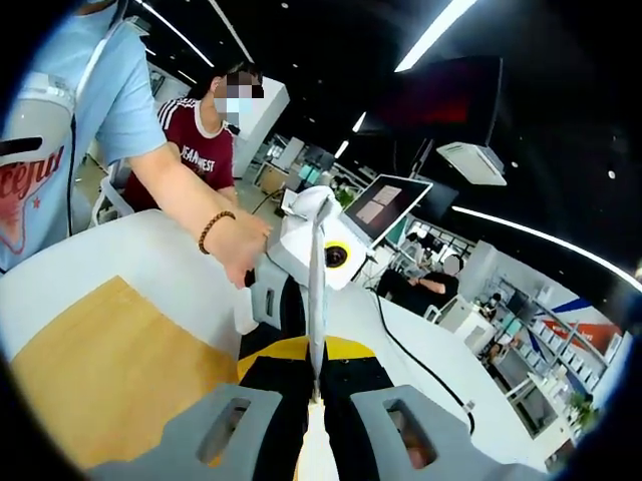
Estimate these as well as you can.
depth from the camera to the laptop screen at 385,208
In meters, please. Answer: Its depth is about 0.579 m.
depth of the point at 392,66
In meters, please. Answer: Its depth is about 1.930 m.
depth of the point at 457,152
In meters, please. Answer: Its depth is about 2.349 m.
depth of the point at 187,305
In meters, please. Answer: Its depth is about 0.205 m.
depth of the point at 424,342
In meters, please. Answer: Its depth is about 0.493 m.
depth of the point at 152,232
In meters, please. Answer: Its depth is about 0.267 m.
